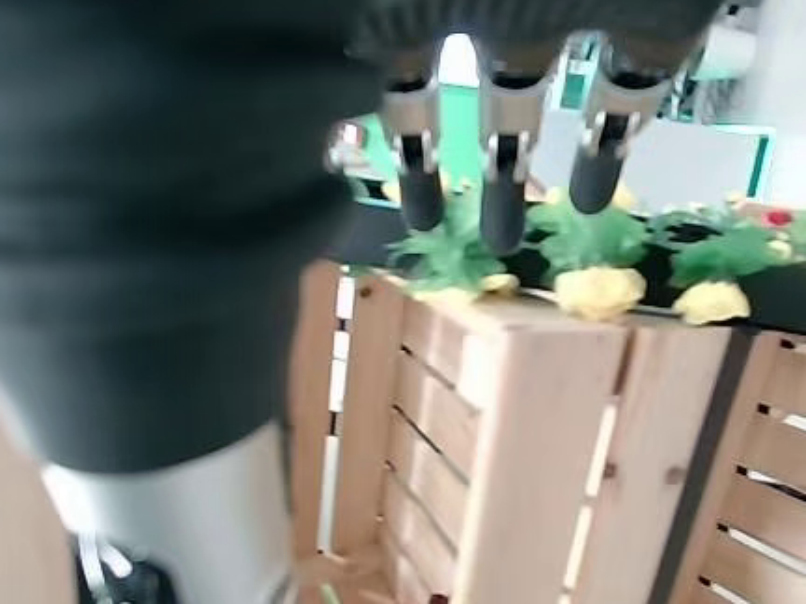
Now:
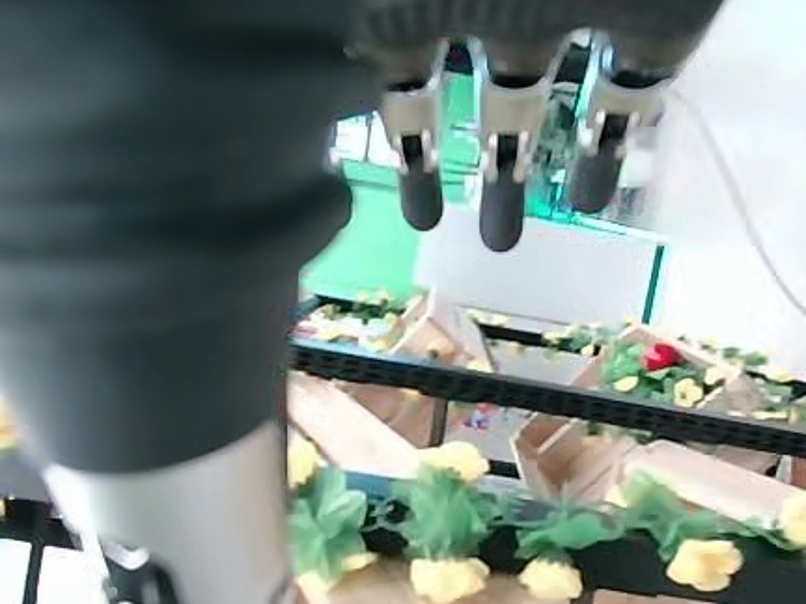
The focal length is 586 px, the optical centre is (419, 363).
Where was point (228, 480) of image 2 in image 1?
on the gripper
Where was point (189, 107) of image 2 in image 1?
on the gripper
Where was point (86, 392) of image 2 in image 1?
on the gripper
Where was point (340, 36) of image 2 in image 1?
on the gripper
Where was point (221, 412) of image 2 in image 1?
on the gripper
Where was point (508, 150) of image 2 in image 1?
on the gripper
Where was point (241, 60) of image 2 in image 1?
on the gripper
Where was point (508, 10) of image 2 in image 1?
on the gripper
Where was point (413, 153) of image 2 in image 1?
on the gripper
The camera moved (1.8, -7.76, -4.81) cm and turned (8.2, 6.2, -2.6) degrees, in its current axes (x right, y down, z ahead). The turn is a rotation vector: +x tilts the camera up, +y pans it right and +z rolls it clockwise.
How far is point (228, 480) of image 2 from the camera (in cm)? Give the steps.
Same point in image 1: it moves with the camera, so can't triangulate
Estimated depth ~ 7.1 cm
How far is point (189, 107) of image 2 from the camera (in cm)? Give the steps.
Same point in image 1: it moves with the camera, so can't triangulate
Estimated depth ~ 4.9 cm
